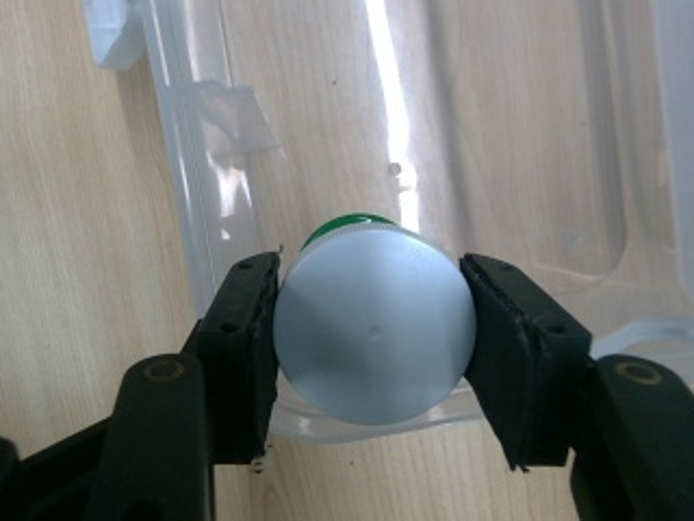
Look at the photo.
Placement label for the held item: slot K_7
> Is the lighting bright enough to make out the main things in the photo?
Yes, the scene is lit well enough, with some bright glare on the shiny plastic.
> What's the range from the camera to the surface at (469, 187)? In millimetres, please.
227 millimetres or so.
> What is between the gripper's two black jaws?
A round object with a smooth grey top
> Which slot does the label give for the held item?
Slot K_7
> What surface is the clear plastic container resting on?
A light wood-grain surface
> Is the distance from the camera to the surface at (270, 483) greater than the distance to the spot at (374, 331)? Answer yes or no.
yes
